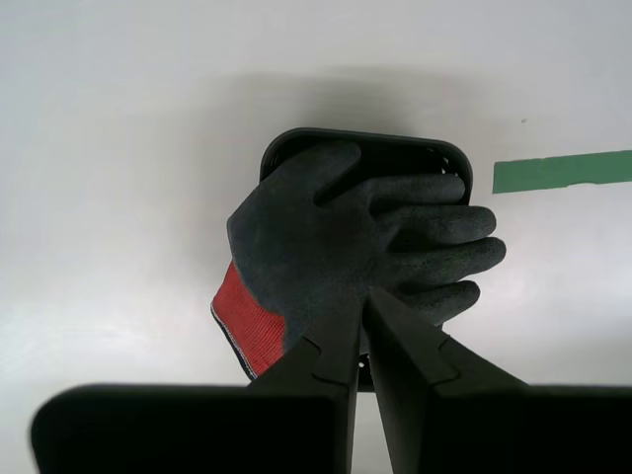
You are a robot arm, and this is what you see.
Tell me: the point at (176, 332) or the point at (552, 41), which is nearer the camera?
the point at (552, 41)
Of the point at (428, 345) and the point at (38, 231), which sits deeper in the scene?
the point at (38, 231)
Can you tell how far the point at (523, 198) is from the camera?
~314mm
Tell me how far into the scene the point at (108, 161) sits, measured from the camera.
~292mm
The point at (42, 52) — depth?
~269mm
how far away is the point at (42, 52) from the point at (38, 231)
~133mm
